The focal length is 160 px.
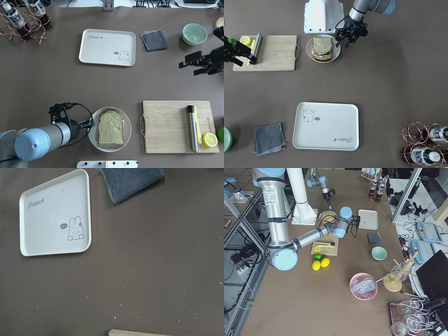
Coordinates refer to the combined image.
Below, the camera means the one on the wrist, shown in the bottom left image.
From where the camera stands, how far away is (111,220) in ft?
1.28

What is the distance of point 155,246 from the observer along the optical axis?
0.33m

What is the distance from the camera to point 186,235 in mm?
304

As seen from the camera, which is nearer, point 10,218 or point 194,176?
point 194,176

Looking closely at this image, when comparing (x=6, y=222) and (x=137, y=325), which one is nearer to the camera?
(x=137, y=325)

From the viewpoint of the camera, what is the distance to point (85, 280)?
428mm

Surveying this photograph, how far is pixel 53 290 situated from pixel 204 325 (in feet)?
1.31

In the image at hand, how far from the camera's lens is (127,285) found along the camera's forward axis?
36.6cm

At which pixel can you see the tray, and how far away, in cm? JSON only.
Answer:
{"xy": [52, 220], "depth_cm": 49.5}

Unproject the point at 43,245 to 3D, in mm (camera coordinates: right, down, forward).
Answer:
(-218, -20, 515)

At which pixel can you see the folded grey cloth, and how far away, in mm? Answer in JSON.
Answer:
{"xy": [133, 182], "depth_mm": 352}

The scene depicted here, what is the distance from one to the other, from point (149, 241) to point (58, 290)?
1.012 ft

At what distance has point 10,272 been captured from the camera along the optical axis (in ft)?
2.02

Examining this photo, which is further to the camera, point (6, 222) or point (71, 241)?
point (6, 222)

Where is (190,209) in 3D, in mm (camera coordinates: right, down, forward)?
(145, -78, 301)

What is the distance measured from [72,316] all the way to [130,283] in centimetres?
20.6

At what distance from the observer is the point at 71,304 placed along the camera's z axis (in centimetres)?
45.2

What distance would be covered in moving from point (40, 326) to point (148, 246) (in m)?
0.44

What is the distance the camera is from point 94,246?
1.362 feet
